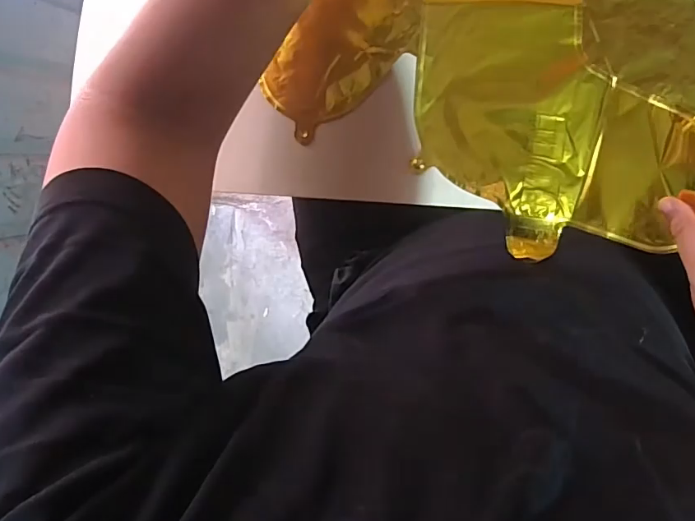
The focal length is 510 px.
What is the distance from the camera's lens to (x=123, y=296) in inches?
8.49

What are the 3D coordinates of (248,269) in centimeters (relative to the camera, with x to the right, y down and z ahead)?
(-26.9, 2.7, 135.8)

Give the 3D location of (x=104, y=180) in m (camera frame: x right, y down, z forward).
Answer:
(-0.122, -0.035, 0.229)

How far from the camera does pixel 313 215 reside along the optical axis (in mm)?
616

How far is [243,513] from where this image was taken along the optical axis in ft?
0.599

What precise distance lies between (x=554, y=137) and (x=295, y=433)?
0.275 metres

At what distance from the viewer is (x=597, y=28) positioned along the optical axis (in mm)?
321

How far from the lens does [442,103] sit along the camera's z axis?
365 mm

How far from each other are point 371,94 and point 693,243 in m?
0.265

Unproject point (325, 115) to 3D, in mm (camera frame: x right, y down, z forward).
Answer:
(-19, -115, 392)

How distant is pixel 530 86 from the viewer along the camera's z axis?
34.3 centimetres

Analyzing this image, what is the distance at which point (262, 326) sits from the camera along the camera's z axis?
1.372 m

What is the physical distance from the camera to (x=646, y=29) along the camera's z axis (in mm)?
311

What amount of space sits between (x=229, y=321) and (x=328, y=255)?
879 mm

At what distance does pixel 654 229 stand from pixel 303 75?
0.302m

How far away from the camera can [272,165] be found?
40.5cm
